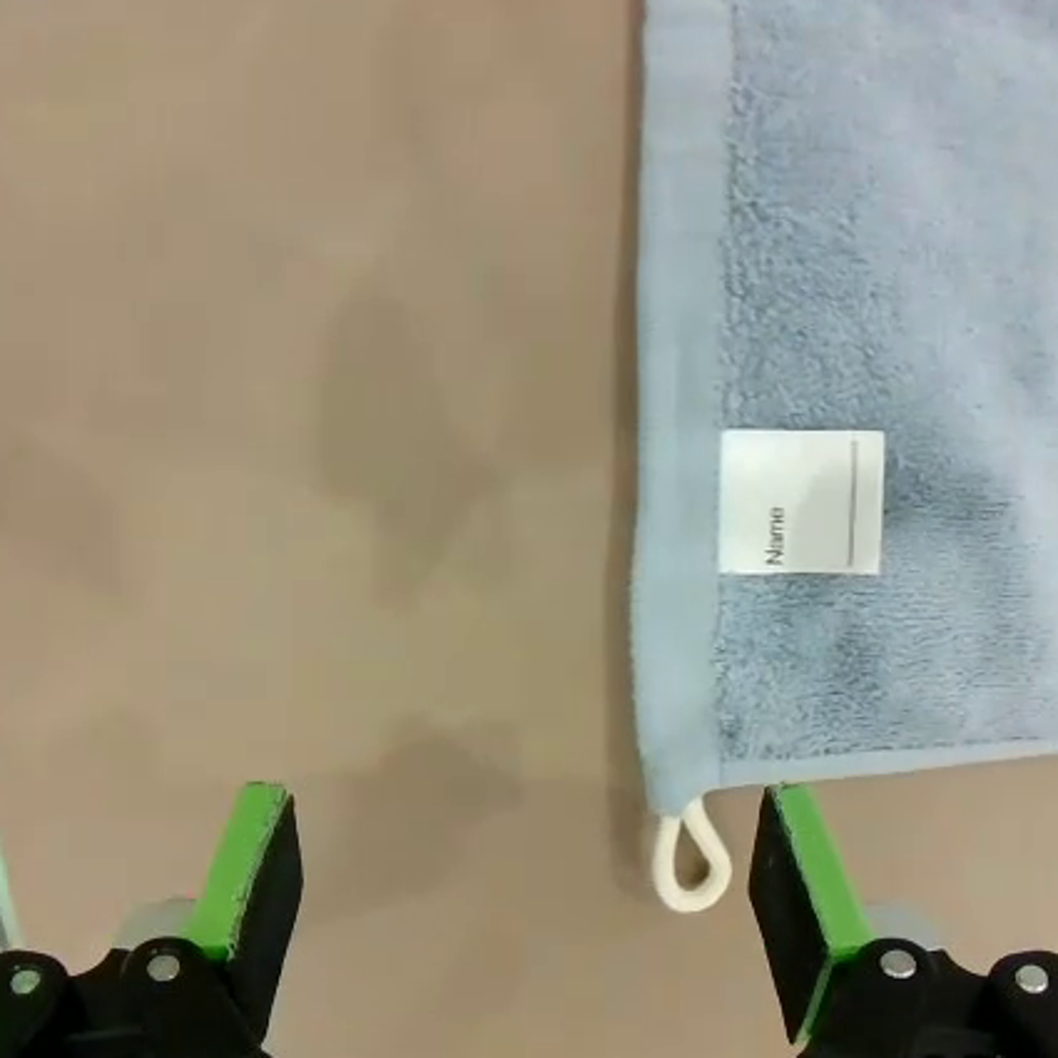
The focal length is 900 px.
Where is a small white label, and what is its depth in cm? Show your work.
Pixel: (800, 491)
Edge pixels: (801, 431), (801, 571)
Apparent size = 571 − 431 = 140 px
True size ≈ 3.0 cm
Distance = focal length × true size ÷ apparent size = 900 × 3.0 ÷ 140 = 19.3 cm
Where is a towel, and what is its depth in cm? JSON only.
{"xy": [982, 197], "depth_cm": 17.3}
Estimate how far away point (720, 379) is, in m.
0.179
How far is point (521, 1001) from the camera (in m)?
0.213
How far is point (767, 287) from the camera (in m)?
0.176
